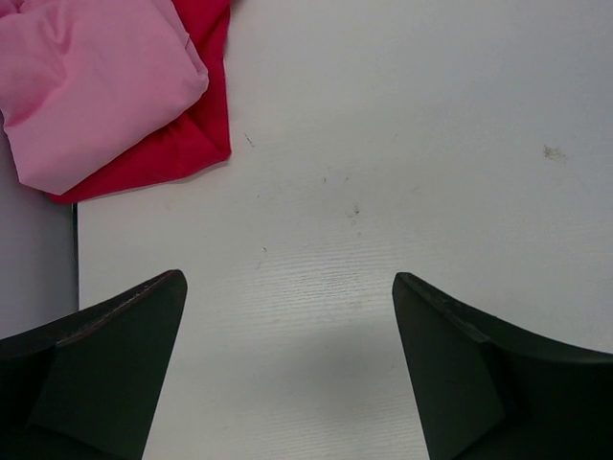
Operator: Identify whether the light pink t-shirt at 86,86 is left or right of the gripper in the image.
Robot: My answer: left.
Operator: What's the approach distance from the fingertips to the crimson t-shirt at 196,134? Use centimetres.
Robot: About 21.8 cm, forward only.
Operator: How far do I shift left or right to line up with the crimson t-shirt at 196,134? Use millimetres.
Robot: 96 mm left to line up with the crimson t-shirt at 196,134.
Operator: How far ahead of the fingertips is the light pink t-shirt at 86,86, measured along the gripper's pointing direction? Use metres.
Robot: 0.235 m along the approach axis.
